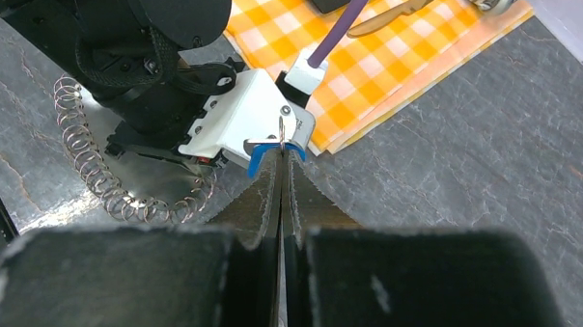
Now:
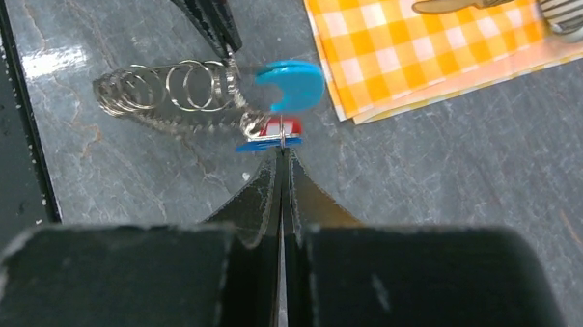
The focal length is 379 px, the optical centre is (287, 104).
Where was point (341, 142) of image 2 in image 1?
[325, 175]
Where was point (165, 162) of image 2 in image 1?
hidden
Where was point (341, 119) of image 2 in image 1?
[316, 153]
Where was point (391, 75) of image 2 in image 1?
[349, 99]
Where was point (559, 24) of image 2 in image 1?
[484, 2]
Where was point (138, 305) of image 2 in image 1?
on the gripper
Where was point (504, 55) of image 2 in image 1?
[448, 45]
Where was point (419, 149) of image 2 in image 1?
[403, 156]
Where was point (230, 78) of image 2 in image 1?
moved
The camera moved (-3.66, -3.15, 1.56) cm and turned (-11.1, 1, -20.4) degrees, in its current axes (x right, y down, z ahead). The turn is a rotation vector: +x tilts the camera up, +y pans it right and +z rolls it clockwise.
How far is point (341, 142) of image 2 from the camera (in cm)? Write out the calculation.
Same point in image 1: (325, 175)
Lens distortion: small
Without the rotation = (325, 175) rotated by (11.1, -1, 20.4) degrees = (304, 110)
Parallax in x = 304 − 341 = -37 px
Pixels from centre = 304 − 287 = 17 px
Depth = (focal length × move right − pixels from centre × move ahead) ÷ parallax = (379 × (-3.66) − 17 × 1.56) ÷ (-37) = (-1387.14 − 26.52) ÷ (-37) = -1413.66 ÷ (-37) = 38.2 cm
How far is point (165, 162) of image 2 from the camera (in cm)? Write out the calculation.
Same point in image 1: hidden, so can't triangulate
Estimated depth ≈ 32.0 cm
